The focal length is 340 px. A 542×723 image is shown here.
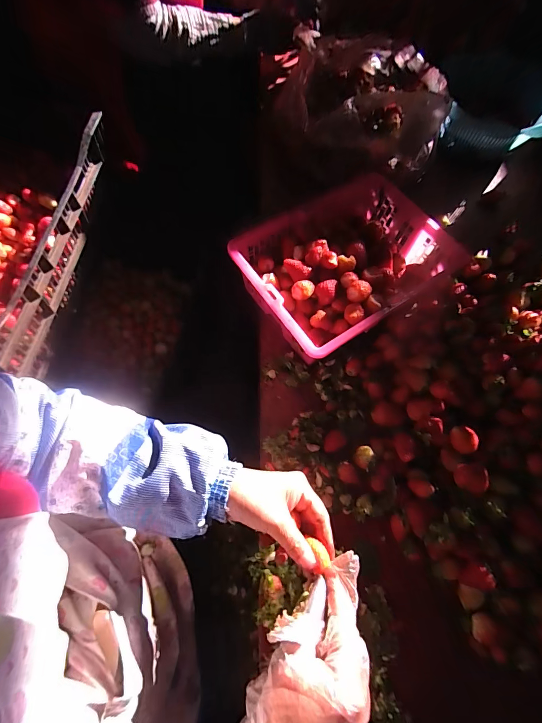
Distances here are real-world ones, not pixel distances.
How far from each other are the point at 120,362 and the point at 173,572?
0.46m

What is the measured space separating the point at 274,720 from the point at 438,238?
569 millimetres

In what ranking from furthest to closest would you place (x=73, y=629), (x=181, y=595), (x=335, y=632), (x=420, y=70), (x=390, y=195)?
1. (x=420, y=70)
2. (x=390, y=195)
3. (x=181, y=595)
4. (x=73, y=629)
5. (x=335, y=632)

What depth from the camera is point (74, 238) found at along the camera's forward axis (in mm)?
619

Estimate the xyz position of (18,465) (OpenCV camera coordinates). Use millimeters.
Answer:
(-213, 88, 284)

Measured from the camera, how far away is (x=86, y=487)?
11.69 inches

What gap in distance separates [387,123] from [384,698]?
0.82 metres

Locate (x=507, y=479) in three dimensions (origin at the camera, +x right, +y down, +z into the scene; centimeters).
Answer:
(26.9, 13.4, 38.2)

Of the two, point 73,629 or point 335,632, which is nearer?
point 335,632

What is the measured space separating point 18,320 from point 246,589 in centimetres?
56.3

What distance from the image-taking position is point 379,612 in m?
0.36

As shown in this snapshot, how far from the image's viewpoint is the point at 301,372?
0.47 metres

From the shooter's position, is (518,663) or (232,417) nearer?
(518,663)

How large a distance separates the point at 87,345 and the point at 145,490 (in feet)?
1.85

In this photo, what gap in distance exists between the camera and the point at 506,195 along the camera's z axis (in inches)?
26.08

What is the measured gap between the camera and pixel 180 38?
0.65 m

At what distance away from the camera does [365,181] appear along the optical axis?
54.2 cm

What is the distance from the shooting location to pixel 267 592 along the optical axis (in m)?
0.35

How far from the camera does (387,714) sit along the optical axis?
32.4 cm

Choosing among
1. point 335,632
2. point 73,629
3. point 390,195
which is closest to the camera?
point 335,632

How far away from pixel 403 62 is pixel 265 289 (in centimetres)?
64.1

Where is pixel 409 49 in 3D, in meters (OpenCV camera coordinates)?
(0.275, -0.620, 0.669)

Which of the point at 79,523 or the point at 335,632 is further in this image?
the point at 79,523
